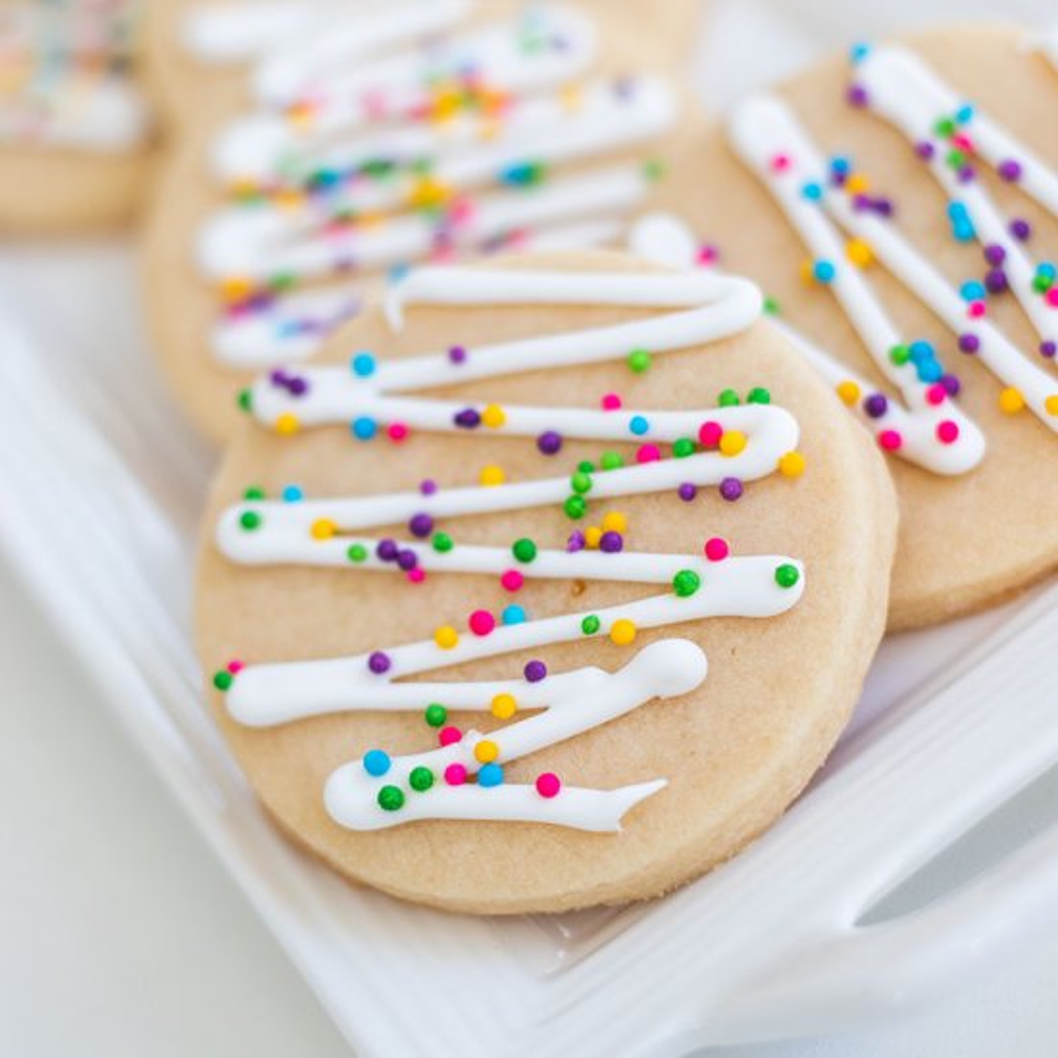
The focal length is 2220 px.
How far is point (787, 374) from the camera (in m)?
0.214
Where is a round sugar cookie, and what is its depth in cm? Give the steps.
Location: (543, 581)
Opposite edges: (226, 737), (860, 431)
Apparent span = √((860 − 226)² + (737 − 431)²) = 704 px
Real span ≈ 6.8 cm
Depth = focal length × real span ÷ apparent span = 2220 × 6.8 ÷ 704 = 21.4 cm
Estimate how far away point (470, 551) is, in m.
0.218
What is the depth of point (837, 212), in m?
0.229
